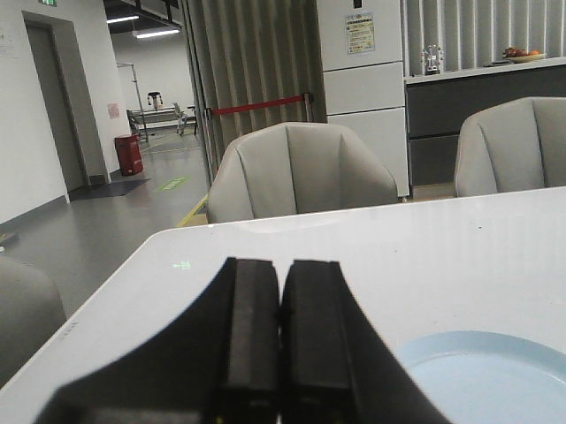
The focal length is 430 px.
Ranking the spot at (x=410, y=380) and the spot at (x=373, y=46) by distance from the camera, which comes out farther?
Probably the spot at (x=373, y=46).
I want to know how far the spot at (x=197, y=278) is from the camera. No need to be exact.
Its depth is about 67cm.
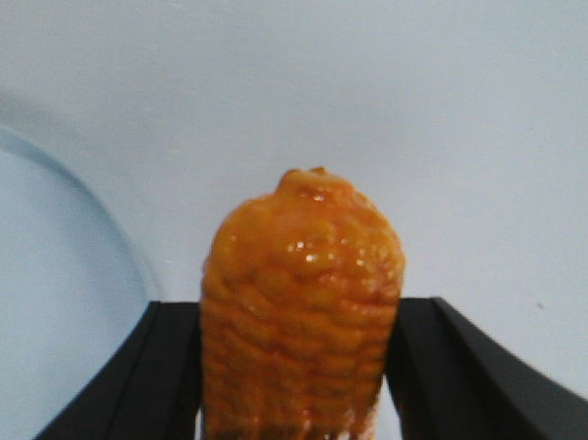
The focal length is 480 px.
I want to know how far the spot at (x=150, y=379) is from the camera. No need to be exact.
Its depth is about 9cm.
